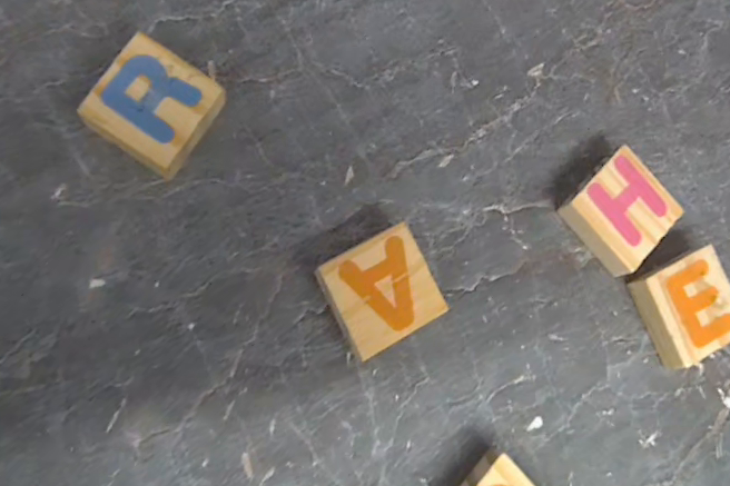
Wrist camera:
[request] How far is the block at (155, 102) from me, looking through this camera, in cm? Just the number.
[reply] 21.8
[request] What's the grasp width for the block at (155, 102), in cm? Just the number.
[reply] 3.3
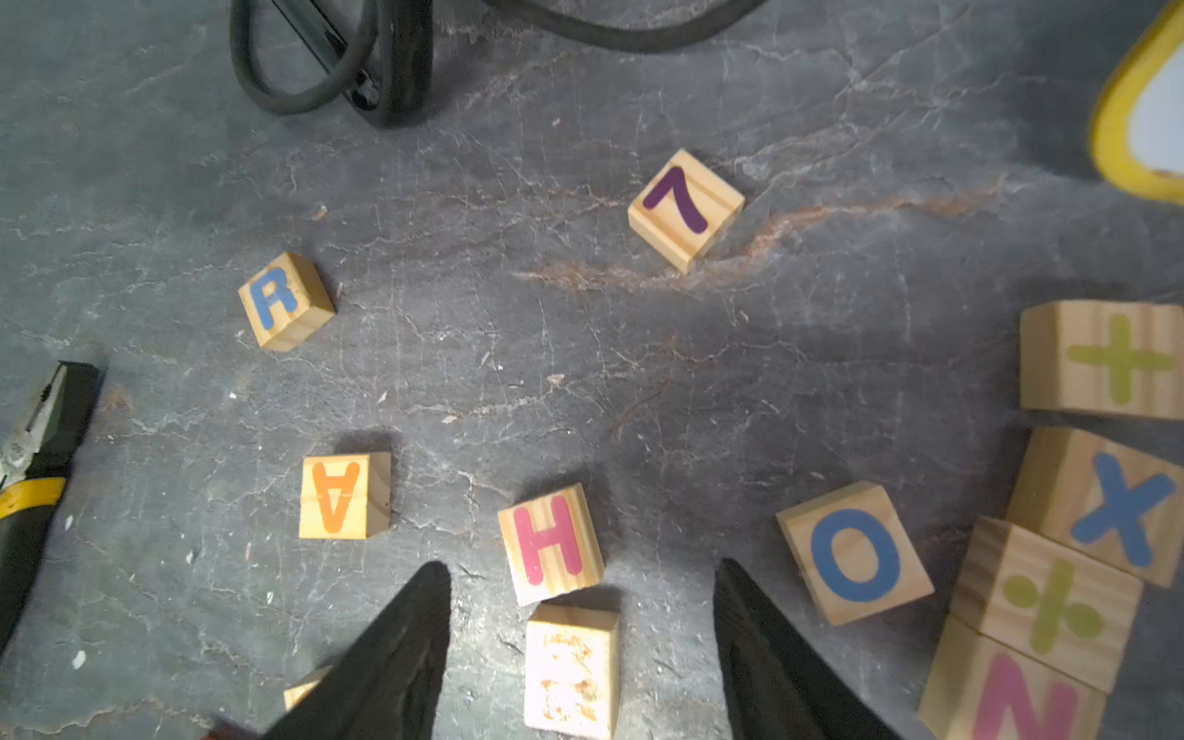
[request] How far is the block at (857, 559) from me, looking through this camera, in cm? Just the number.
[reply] 12.2
